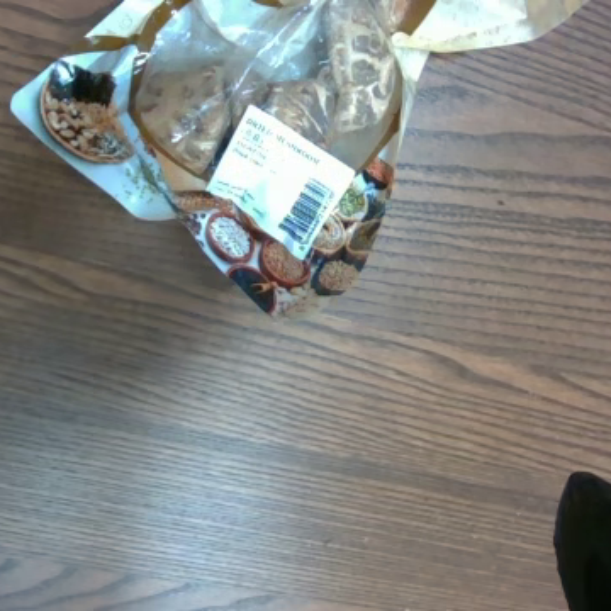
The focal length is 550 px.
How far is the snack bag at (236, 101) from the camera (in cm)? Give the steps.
Real size ≈ 13.0 cm
Edges: (92, 33), (393, 177)
Size in the image = √((393 - 92)² + (177 - 33)²) = 334 px
Depth = focal length · real size / size in the image = 550 · 13.0 / 334 = 21.4 cm
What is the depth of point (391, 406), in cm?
29.0
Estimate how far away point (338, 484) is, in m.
0.299
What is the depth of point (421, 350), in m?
0.284
